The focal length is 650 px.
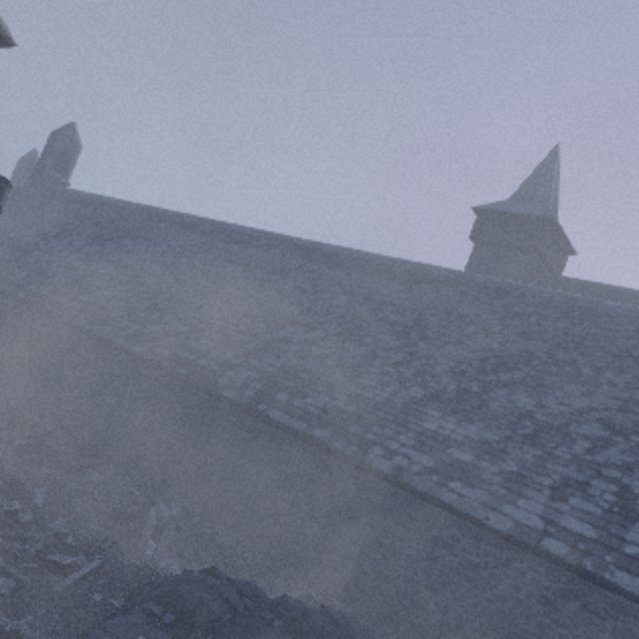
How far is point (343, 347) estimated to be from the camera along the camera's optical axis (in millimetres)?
17851

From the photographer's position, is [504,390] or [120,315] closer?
[504,390]

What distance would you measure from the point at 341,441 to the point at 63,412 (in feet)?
34.8

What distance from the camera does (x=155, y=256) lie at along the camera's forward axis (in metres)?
26.2

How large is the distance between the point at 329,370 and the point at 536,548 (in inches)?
283

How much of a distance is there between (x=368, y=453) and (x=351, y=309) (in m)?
6.96

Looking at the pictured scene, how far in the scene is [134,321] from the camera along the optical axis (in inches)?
825

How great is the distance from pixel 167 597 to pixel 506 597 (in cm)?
612

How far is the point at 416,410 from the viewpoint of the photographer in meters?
15.0

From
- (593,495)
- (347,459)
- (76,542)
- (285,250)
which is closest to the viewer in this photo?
(76,542)

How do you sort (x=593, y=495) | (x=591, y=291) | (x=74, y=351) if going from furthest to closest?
(x=591, y=291) > (x=74, y=351) > (x=593, y=495)

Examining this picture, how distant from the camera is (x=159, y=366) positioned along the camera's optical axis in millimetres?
18157

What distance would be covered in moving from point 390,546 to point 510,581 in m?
2.42

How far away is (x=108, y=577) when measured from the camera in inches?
356

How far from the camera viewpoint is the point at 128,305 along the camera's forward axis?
22.1 metres

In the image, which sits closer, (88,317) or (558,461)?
(558,461)

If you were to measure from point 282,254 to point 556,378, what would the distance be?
12670 mm

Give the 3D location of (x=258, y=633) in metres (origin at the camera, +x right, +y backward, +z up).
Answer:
(-0.86, -8.92, -4.39)

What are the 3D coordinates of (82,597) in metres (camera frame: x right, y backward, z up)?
(-3.17, -8.42, -3.70)

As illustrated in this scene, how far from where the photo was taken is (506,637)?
11.2 metres

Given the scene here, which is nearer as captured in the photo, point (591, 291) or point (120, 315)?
point (120, 315)

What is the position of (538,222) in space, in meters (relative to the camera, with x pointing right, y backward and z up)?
(10.61, -32.21, 4.71)

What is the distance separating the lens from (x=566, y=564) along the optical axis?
35.7ft
